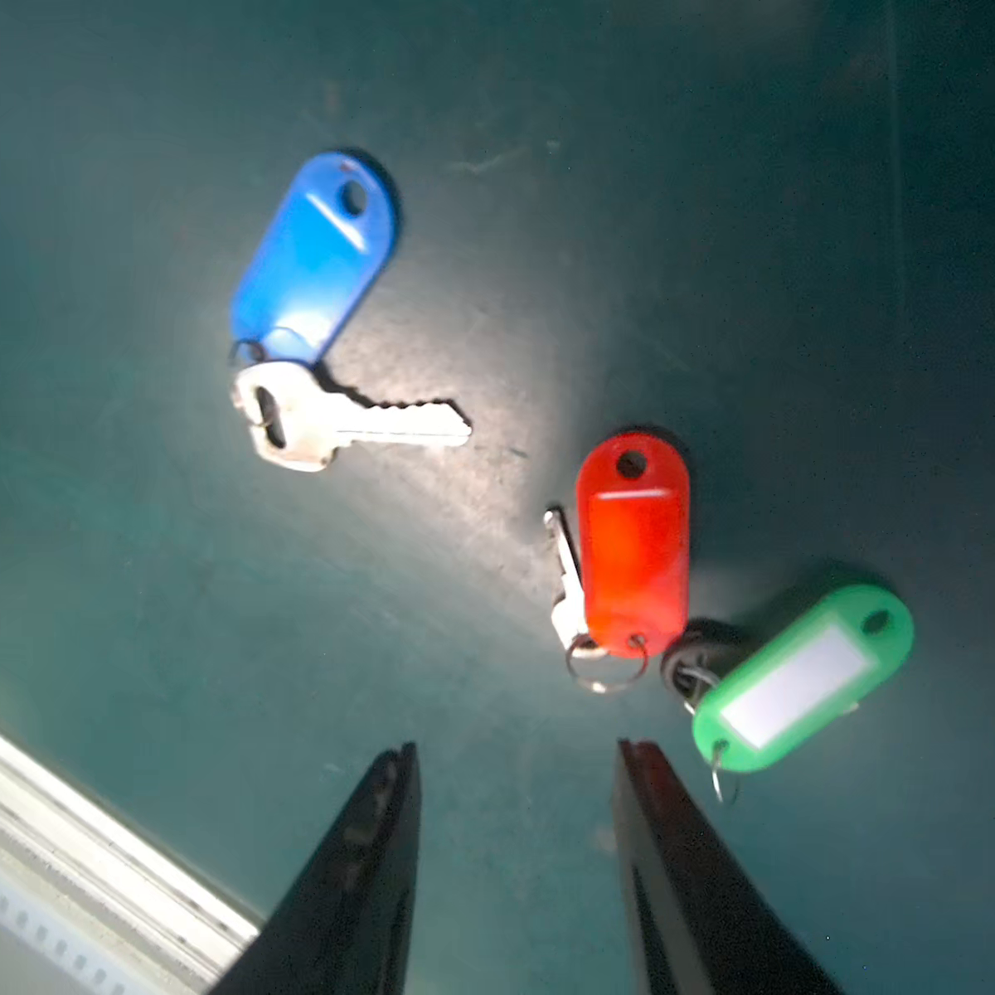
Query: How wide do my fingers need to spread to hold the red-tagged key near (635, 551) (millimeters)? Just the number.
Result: 23
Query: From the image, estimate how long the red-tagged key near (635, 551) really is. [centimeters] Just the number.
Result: 4.9
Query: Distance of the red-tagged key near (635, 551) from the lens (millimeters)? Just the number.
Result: 115
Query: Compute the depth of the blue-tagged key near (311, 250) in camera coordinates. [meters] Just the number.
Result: 0.112
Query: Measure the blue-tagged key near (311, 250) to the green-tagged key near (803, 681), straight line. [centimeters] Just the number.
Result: 12.9
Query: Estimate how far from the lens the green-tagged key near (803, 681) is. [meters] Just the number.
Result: 0.114
